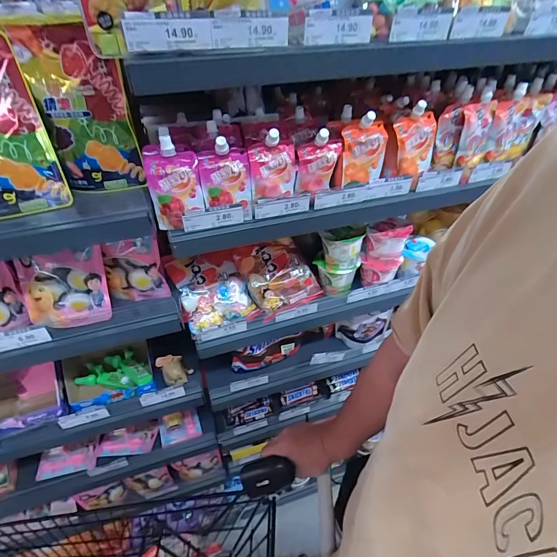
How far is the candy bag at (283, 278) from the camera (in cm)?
83.2
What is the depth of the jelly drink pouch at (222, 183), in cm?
56.9
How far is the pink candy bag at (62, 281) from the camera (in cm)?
64.1
